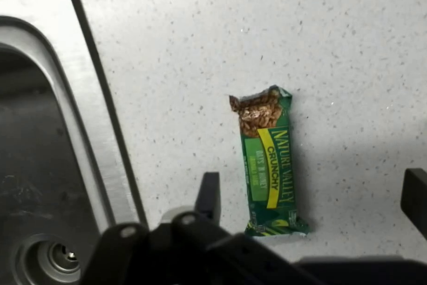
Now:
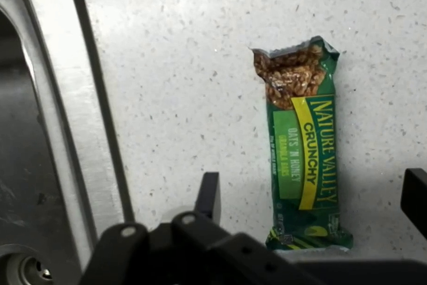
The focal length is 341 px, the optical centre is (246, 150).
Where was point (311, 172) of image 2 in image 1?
[274, 181]
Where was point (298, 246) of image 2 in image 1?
[269, 233]
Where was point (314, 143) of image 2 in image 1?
[275, 161]
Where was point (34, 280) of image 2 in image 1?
[61, 262]
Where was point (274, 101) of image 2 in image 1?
[245, 132]
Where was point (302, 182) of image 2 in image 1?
[268, 188]
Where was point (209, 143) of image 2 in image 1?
[199, 159]
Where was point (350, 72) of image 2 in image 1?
[303, 104]
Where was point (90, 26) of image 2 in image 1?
[103, 73]
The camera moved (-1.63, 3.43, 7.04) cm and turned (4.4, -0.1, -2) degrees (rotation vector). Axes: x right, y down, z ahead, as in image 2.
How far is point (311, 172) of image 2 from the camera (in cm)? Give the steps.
Match in image 1: (274, 181)
Lens distortion: small
With the camera's turn undone = (274, 181) rotated by (-4.4, 0.1, 2) degrees = (273, 209)
Parallax in x = 273 − 311 = -38 px
Pixels from centre = 273 − 246 = 27 px
Depth = (focal length × move right − pixels from centre × move ahead) ÷ parallax = (341 × (-1.63) − 27 × 7.04) ÷ (-38) = (-555.83 − 190.08) ÷ (-38) = -745.91 ÷ (-38) = 19.6 cm
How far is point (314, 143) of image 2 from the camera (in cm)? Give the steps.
Match in image 1: (275, 161)
Lens distortion: small
With the camera's turn undone = (275, 161) rotated by (-4.4, 0.1, 2) degrees = (275, 188)
Parallax in y = 188 − 143 = 45 px
Pixels from centre = 188 − 150 = 38 px
Depth = (focal length × move down − pixels from centre × move ahead) ÷ parallax = (341 × 3.43 − 38 × 7.04) ÷ 45 = (1169.63 − 267.52) ÷ 45 = 902.11 ÷ 45 = 20.0 cm
